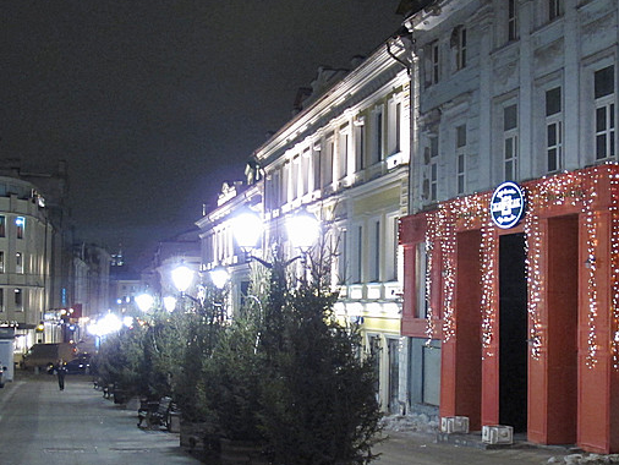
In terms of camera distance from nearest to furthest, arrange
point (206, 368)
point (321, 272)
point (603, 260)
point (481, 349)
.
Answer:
point (321, 272) → point (206, 368) → point (603, 260) → point (481, 349)

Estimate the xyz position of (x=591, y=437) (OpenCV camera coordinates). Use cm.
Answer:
(571, 415, 1904)

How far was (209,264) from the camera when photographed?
7242cm

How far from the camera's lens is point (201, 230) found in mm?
79697

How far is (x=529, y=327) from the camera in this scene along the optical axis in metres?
21.9

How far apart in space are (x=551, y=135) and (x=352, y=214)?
14.7 m

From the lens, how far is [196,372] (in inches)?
788

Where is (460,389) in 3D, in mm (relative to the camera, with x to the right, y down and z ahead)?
(4105, 4269, 25769)

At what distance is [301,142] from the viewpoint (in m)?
45.6

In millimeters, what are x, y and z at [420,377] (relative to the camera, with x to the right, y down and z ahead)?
(3394, 4441, 29137)

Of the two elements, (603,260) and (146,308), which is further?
(146,308)

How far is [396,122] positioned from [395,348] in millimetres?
7709

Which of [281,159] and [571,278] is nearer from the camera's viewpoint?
[571,278]

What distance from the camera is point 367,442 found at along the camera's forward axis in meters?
11.9

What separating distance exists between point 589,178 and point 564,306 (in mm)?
3272

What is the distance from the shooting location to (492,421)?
77.1 ft

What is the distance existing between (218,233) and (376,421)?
6002cm

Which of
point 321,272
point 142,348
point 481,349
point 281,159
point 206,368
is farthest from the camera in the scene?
point 281,159

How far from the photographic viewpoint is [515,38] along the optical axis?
2461 centimetres

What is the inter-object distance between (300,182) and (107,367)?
485 inches

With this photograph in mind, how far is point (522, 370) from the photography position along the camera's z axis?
79.3ft

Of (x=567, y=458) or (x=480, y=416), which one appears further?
(x=480, y=416)

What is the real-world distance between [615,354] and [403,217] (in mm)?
12345
